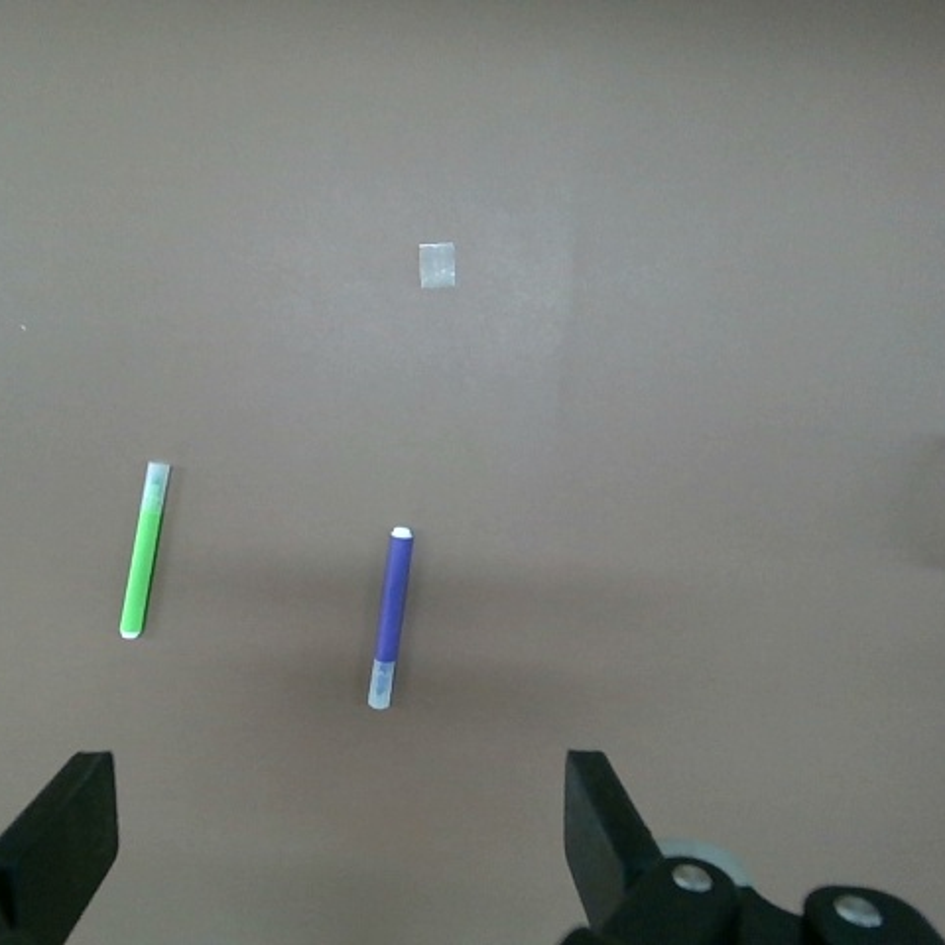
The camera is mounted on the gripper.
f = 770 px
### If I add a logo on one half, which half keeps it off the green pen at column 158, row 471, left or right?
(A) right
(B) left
A

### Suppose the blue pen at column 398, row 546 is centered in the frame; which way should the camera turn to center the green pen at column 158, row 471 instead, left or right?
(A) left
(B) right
A

